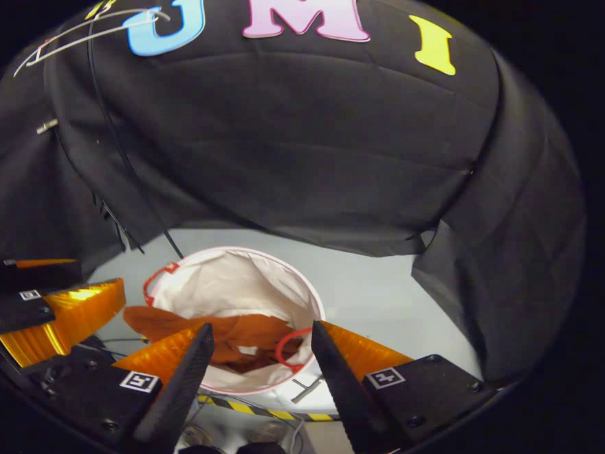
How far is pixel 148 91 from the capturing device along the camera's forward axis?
17.45 inches

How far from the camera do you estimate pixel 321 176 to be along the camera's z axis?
0.810m

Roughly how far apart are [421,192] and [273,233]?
29.86 inches

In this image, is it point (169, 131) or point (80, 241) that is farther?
point (80, 241)

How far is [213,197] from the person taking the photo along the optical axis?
86.6cm

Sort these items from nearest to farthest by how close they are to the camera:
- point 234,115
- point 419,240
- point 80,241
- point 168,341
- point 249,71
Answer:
point 168,341 → point 249,71 → point 234,115 → point 80,241 → point 419,240

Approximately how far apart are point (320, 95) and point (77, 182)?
1.092 metres

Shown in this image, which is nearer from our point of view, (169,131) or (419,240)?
(169,131)

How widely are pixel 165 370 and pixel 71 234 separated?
1277mm

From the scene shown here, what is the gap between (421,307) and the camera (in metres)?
1.034

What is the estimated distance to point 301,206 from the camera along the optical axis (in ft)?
3.108

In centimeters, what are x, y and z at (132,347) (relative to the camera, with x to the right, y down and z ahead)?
(-82.1, 70.9, 69.9)

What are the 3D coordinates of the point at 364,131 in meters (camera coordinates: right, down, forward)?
(0.219, -0.351, 0.647)

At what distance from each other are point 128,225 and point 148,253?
0.246 metres

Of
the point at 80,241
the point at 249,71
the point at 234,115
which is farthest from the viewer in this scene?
the point at 80,241

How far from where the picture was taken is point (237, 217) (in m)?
1.016

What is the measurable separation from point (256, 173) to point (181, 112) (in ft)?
1.241

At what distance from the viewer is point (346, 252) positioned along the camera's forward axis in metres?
1.164

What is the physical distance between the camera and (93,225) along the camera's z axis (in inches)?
29.46

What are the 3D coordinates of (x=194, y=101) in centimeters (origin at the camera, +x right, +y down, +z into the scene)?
(-31.4, -45.6, 52.3)

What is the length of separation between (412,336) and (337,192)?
93.1 centimetres

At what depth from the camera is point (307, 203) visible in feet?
3.071

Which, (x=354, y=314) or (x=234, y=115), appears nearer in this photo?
(x=234, y=115)
